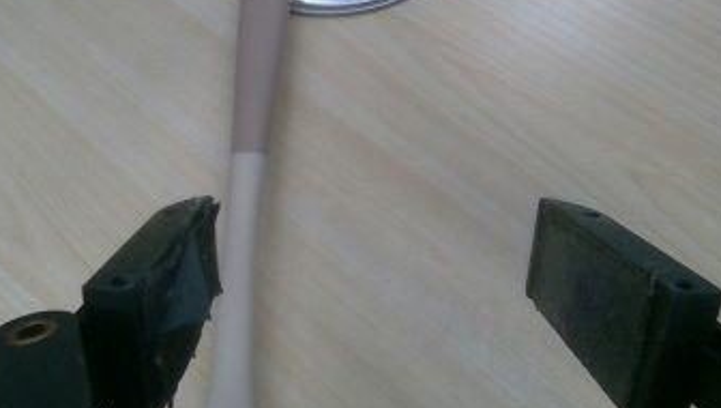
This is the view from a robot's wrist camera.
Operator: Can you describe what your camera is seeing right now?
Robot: Between my two dark gripper jaws I see a pale wood-grain surface with a long two-tone item, brownish at one end and beige at the other, and part of a shiny round metallic item at the top edge.
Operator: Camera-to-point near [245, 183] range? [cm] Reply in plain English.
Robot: It's roughly 18 cm from the lens.
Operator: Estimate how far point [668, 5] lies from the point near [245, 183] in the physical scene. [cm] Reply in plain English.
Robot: It comes to 24 cm.
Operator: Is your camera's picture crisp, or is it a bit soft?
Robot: The picture is a bit soft and grainy.
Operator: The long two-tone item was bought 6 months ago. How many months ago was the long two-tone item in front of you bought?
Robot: It was bought 6 months ago.
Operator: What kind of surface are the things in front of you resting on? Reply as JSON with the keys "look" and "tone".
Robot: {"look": "wood grain", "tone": "light"}
